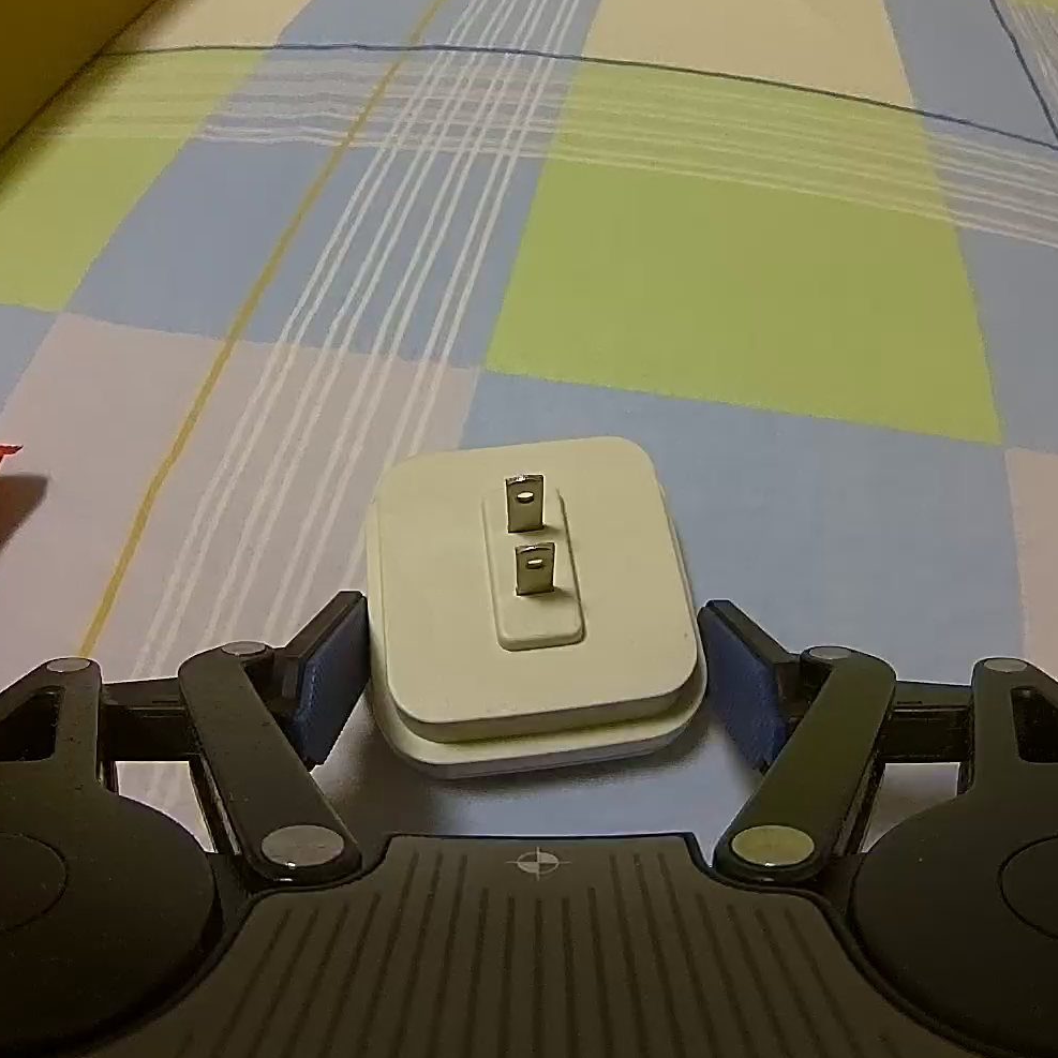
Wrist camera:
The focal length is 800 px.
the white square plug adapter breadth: 5.2 cm
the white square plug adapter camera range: 12.1 cm
